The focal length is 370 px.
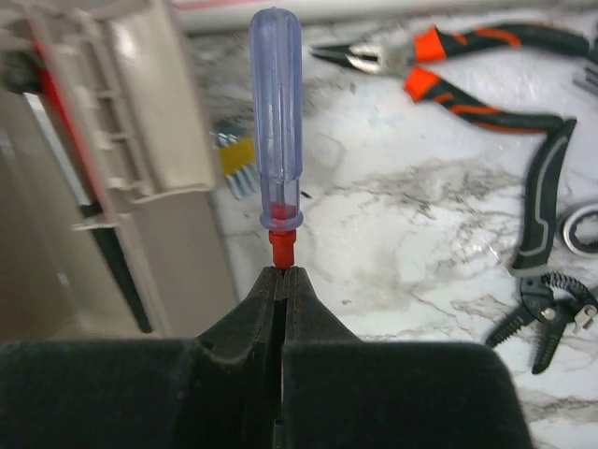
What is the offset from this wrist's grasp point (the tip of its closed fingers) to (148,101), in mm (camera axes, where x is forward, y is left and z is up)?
(26, 67, 79)

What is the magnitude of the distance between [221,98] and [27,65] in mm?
136

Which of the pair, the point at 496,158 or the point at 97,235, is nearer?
the point at 496,158

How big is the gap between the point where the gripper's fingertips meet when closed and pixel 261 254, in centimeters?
15.9

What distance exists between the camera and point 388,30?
239 millimetres

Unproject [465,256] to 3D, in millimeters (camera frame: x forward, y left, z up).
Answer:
(261, -118, -22)

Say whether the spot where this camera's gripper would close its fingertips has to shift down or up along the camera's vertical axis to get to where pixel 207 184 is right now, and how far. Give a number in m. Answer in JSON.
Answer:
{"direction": "up", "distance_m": 0.040}

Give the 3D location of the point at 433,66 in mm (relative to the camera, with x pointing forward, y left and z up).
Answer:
(236, -85, 103)

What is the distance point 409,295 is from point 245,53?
21.8cm

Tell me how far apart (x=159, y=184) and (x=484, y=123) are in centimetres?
19.4

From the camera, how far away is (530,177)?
23.4 cm

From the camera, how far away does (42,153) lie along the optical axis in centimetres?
32.2

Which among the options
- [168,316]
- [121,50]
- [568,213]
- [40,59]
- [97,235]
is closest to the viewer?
[121,50]

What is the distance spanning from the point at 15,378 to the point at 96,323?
40.0 centimetres

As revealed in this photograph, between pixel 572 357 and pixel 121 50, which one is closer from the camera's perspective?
pixel 121 50

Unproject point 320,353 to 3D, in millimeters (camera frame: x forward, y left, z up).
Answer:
(33, -2, -11)

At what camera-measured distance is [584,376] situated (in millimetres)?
259

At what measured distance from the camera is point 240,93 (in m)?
0.277

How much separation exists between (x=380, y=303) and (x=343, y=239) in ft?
0.192

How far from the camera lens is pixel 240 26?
25.4cm

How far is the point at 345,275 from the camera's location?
0.951 ft

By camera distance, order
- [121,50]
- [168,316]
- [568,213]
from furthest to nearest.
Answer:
[568,213]
[168,316]
[121,50]

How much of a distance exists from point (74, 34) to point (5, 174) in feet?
0.750

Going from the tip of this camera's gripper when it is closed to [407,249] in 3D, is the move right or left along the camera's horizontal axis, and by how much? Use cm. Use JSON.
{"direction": "right", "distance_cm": 8.5}

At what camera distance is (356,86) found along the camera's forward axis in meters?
0.254

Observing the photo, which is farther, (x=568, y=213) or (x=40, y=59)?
(x=40, y=59)

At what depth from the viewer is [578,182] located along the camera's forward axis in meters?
0.231
